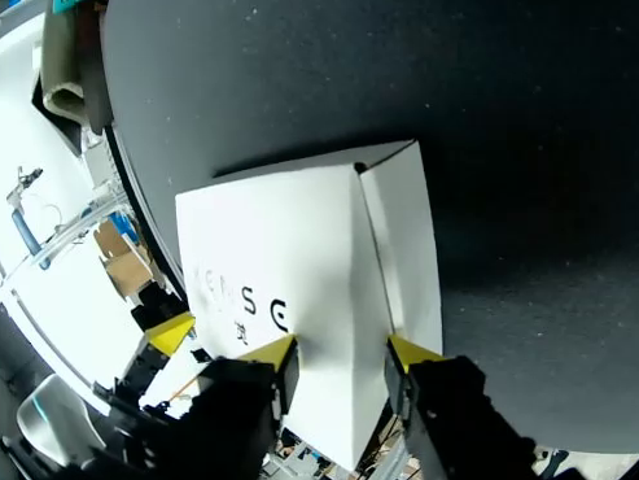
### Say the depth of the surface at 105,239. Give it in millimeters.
About 1344mm.

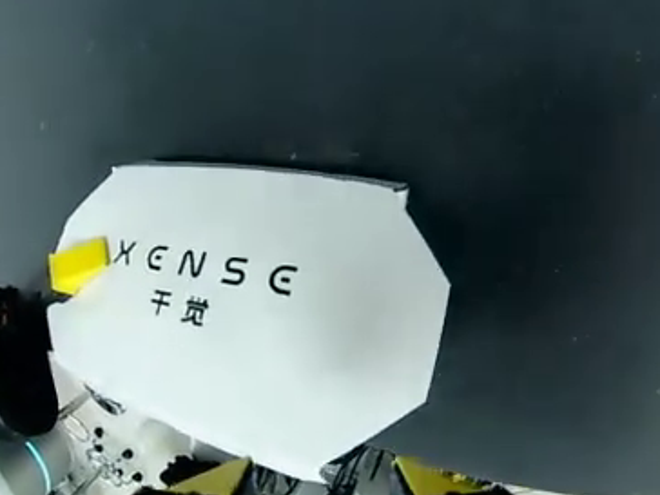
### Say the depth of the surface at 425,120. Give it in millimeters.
About 216mm.

